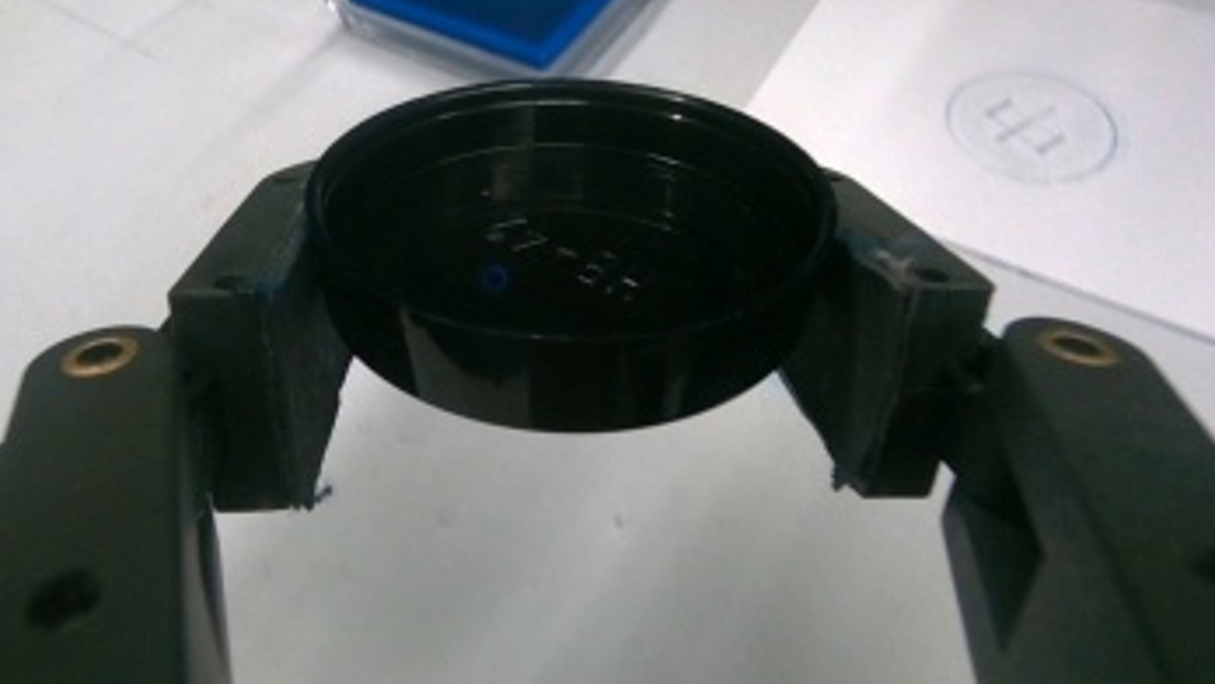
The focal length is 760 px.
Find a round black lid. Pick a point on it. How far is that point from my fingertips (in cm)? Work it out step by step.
Where the fingertips would meet: pixel (547, 232), depth: about 10.8 cm
Round black lid: pixel (567, 266), depth: about 9.6 cm
Forward = object depth - fingertip depth = 9.6 - 10.8 = -1.2 cm
Right of the fingertips: about 0.2 cm
Down from the fingertips: about 0.5 cm
Straight-line distance = sqrt(forward^2 + right^2 + down^2) = sqrt((-1.2)^2 + 0.2^2 + 0.5^2) = 1.3 cm
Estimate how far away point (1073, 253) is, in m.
0.174
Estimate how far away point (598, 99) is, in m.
0.104
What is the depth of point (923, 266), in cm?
7.4
